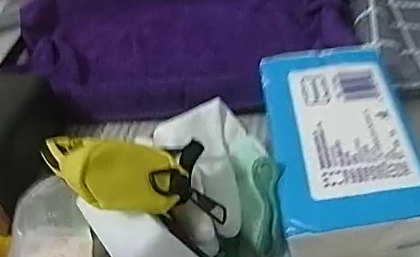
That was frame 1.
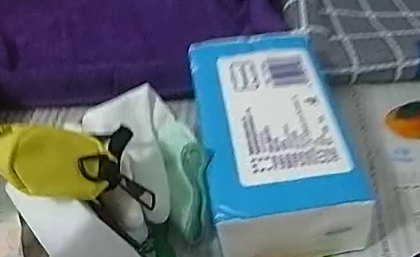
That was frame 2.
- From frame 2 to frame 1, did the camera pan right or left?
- Left
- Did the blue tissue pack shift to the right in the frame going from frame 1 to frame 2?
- No
